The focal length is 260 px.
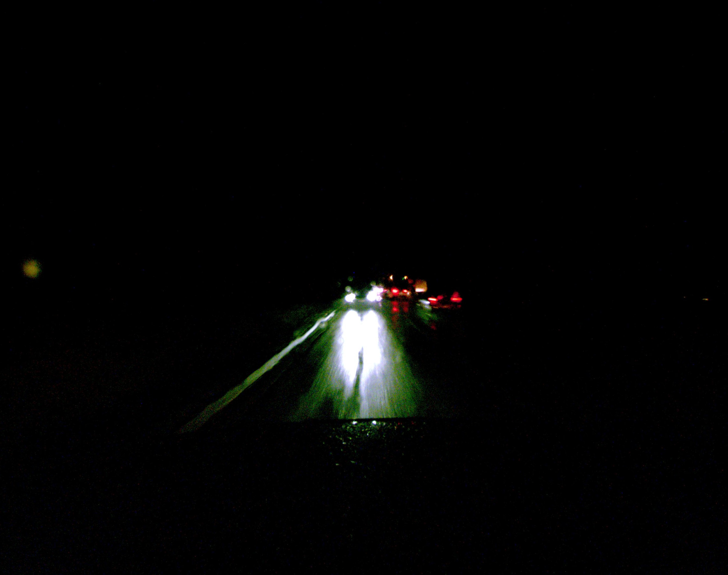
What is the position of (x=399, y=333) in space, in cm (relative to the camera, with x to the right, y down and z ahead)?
(119, 150, 889)

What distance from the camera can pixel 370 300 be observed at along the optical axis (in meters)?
19.5

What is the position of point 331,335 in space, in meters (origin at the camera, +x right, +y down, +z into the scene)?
(-1.15, 1.55, 8.80)

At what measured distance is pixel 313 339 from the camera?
27.8ft

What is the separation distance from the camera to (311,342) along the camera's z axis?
308 inches

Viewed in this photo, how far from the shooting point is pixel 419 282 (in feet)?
118

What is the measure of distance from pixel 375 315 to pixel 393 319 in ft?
7.64

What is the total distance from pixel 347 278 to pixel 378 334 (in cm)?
5608

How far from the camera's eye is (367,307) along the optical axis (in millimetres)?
19903

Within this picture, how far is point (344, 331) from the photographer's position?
965 cm

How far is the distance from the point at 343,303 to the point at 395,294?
292 inches

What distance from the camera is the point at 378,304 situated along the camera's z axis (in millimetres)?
24195

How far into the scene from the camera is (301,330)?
8.95 meters

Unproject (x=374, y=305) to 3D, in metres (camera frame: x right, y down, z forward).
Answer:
(0.81, 1.32, 22.03)

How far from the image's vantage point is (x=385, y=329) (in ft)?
32.5
